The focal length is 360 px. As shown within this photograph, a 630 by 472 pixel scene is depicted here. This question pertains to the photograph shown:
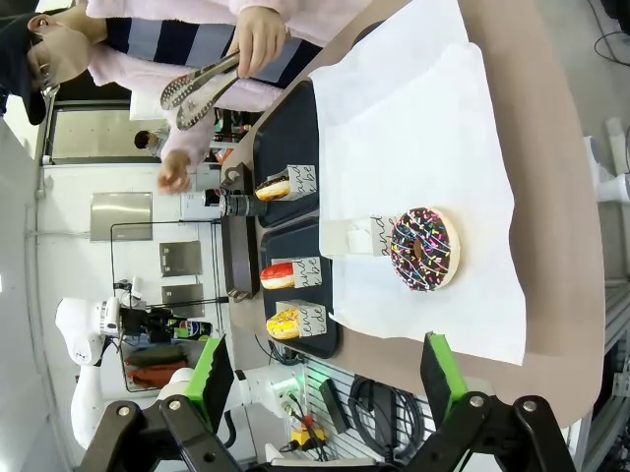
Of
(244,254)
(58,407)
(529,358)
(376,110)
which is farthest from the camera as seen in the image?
(58,407)

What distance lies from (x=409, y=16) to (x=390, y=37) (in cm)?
4.5

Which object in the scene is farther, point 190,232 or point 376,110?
point 190,232

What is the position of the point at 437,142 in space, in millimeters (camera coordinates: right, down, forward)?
(145, -120, 379)

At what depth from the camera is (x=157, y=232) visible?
3635mm

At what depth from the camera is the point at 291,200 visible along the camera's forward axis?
0.703m

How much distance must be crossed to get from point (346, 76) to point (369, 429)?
694 mm

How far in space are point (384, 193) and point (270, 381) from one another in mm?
736

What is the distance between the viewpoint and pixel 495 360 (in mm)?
338

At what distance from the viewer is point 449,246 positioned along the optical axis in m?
0.346

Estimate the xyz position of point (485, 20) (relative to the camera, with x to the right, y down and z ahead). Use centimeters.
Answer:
(19.7, -25.5, 31.1)

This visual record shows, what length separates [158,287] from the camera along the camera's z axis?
3.590m

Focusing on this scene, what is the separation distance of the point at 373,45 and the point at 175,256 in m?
3.584

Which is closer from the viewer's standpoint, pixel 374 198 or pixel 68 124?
pixel 374 198

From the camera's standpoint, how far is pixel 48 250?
10.312 feet

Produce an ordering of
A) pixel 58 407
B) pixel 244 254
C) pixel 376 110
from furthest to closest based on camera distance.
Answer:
1. pixel 58 407
2. pixel 244 254
3. pixel 376 110

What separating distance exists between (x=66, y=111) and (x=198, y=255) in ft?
7.547

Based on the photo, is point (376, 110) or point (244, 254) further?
point (244, 254)

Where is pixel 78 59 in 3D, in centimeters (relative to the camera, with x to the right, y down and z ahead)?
(-50.3, -40.9, 58.8)

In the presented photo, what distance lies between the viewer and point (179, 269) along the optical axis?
365.6 centimetres

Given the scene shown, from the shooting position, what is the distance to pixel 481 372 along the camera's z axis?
1.187 feet

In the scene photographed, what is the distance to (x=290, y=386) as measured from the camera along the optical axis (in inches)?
38.61

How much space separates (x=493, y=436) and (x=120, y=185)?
408.6 cm
